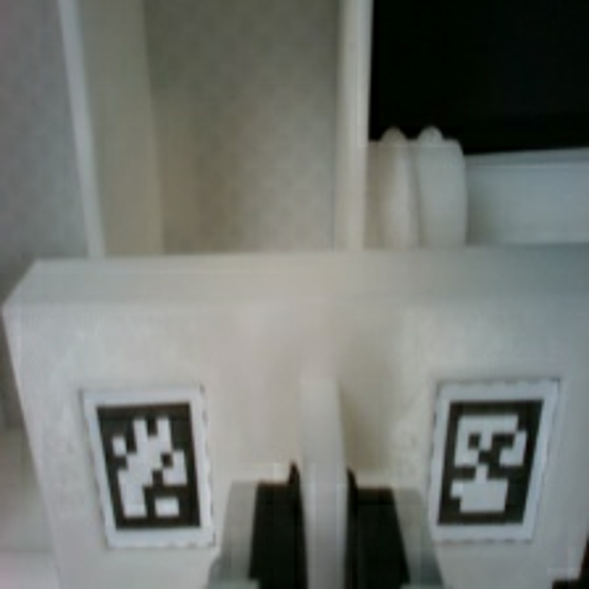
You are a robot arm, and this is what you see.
How long would a straight line from the surface at (214,172) to the surface at (366,450) be? Use a full sentence.
Answer: Taking depth into account, the surface at (214,172) and the surface at (366,450) are 8.0 cm apart.
Which one is more distant from the lens: the surface at (256,466) or the surface at (214,172)? Use a full sentence.
Answer: Of the surface at (256,466) and the surface at (214,172), the one sitting further away is the surface at (214,172).
camera to the surface at (219,161) longer than camera to the surface at (82,93)? Reply YES or NO.
Answer: YES.
Do you think the surface at (477,240) or the surface at (366,450) is closer to the camera? Use a full sentence.
Answer: Between the surface at (477,240) and the surface at (366,450), the one that comes first in depth is the surface at (366,450).
What distance separates the surface at (443,216) from the camera? Use a full sentence.
Answer: Seen from the camera, the surface at (443,216) lies at a depth of 9.8 cm.
Could you tell me how far apart the surface at (443,216) and the surface at (477,240) really are? Use a full sentence.
Answer: The surface at (443,216) and the surface at (477,240) sit about 3.6 cm from each other.
